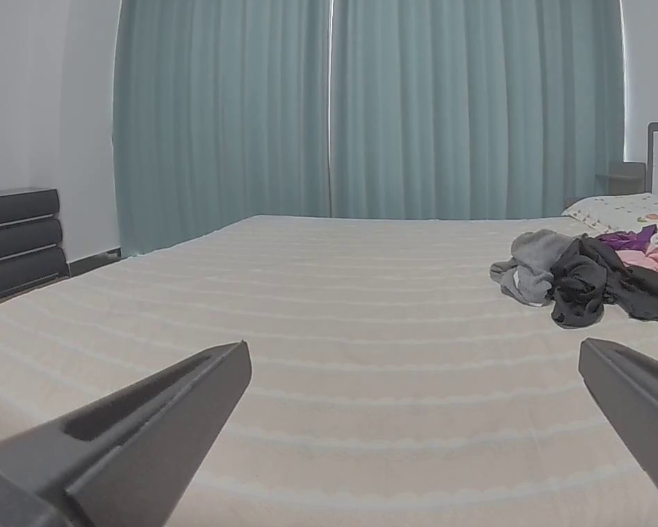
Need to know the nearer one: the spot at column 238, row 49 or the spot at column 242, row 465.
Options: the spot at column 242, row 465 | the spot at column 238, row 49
the spot at column 242, row 465
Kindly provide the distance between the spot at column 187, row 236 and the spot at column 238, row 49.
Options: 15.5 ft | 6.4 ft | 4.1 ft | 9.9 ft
4.1 ft
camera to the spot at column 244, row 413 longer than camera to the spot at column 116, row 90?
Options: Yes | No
No
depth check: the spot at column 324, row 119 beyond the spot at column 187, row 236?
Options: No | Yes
No
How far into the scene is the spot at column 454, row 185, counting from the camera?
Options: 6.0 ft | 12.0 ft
6.0 ft
